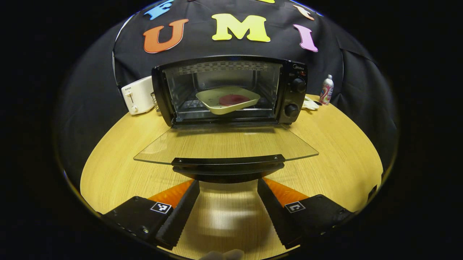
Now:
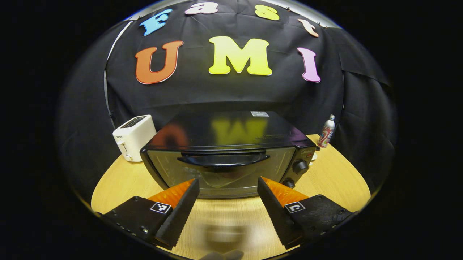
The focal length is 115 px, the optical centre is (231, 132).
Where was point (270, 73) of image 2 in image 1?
[268, 40]
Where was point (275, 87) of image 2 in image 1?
[274, 51]
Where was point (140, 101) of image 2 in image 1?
[147, 67]
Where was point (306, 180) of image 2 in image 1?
[308, 122]
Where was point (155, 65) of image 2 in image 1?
[163, 38]
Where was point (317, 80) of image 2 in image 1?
[315, 50]
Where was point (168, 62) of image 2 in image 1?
[175, 34]
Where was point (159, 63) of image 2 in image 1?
[166, 36]
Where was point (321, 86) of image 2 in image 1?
[319, 57]
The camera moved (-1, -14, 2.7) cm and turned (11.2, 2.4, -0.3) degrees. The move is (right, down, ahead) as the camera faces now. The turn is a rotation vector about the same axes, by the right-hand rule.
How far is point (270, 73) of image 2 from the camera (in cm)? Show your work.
Same point in image 1: (268, 40)
Lens distortion: too large to triangulate
Estimated depth: about 49.8 cm
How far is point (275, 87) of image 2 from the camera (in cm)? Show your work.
Same point in image 1: (274, 51)
Lens distortion: too large to triangulate
Estimated depth: about 52.6 cm
